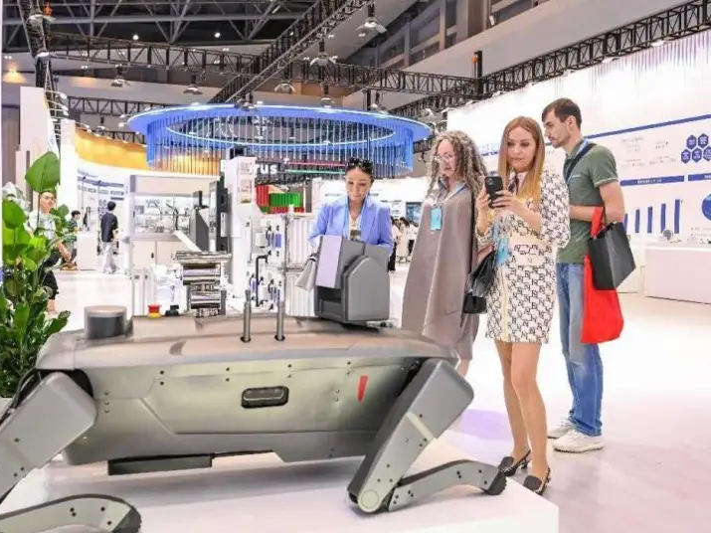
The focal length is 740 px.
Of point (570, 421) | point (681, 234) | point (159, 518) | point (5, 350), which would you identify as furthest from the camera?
point (681, 234)

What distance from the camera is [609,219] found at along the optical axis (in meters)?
3.12

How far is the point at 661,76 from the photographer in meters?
12.4

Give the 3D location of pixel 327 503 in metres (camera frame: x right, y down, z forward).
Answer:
(-0.06, 0.47, 1.46)

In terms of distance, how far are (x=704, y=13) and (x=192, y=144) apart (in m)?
8.90

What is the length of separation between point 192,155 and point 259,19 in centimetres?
667

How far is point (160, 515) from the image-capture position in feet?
4.55

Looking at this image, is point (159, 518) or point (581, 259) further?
point (581, 259)

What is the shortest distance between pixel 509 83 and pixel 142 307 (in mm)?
11630

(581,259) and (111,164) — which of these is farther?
(111,164)

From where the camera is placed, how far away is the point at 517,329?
8.17 ft

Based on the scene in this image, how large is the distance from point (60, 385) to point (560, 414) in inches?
132

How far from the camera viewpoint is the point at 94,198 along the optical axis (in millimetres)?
23093

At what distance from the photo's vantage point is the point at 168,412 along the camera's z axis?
133 centimetres

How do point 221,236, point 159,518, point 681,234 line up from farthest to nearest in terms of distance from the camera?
point 681,234
point 221,236
point 159,518

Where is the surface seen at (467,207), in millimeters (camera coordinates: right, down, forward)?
(489, -257, 3226)

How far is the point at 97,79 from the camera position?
77.5 feet

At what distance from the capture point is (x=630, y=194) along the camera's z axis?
13.2 metres

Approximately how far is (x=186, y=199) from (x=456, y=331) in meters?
6.42

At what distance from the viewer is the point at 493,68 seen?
56.4 ft

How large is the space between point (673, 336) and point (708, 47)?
650 cm

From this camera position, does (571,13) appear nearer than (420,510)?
No

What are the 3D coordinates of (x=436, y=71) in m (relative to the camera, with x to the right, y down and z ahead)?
(2.12, -5.15, 19.59)
